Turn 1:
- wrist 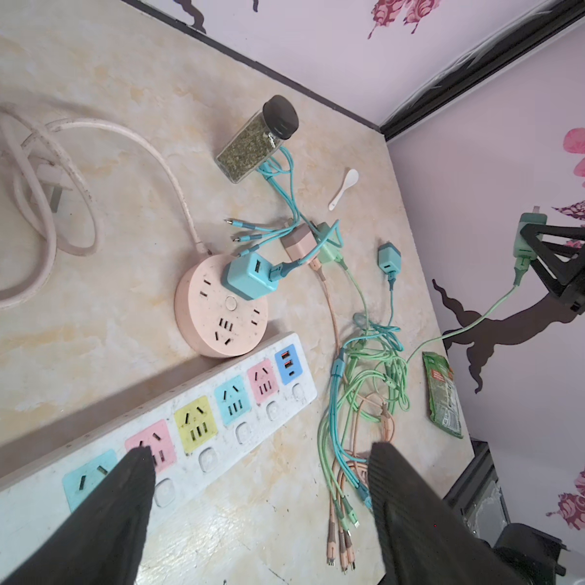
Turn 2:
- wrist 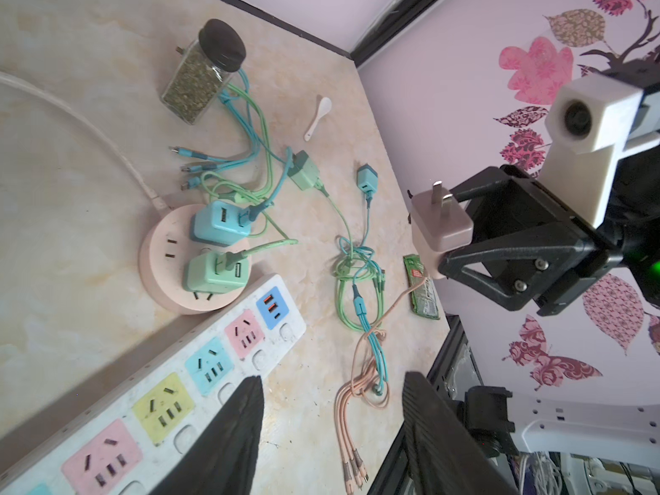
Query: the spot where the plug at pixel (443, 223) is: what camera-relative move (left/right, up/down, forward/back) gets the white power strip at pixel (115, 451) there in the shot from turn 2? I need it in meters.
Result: right by 0.218, then up by 0.146, then back by 0.017
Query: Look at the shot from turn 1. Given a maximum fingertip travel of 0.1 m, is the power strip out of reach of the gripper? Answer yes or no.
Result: yes
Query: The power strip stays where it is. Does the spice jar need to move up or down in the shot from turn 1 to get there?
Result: down
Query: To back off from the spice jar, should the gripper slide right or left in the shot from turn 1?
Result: left
